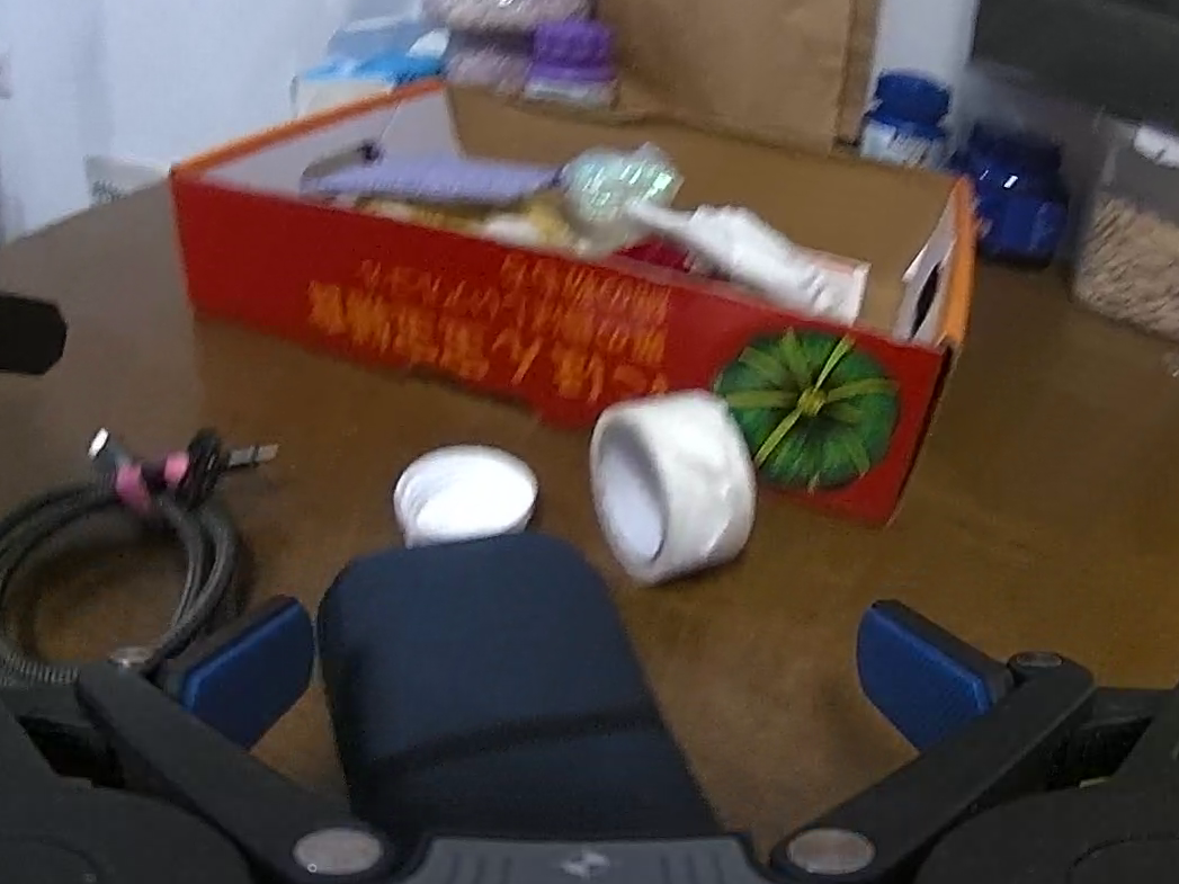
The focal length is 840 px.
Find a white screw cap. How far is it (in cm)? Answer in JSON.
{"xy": [465, 494], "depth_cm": 24.6}
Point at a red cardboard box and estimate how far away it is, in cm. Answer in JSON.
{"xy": [564, 329], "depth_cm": 28.0}
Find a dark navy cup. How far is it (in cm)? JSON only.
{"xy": [491, 678], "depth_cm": 17.5}
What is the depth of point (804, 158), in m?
0.433
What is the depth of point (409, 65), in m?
0.630
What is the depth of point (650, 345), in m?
0.268
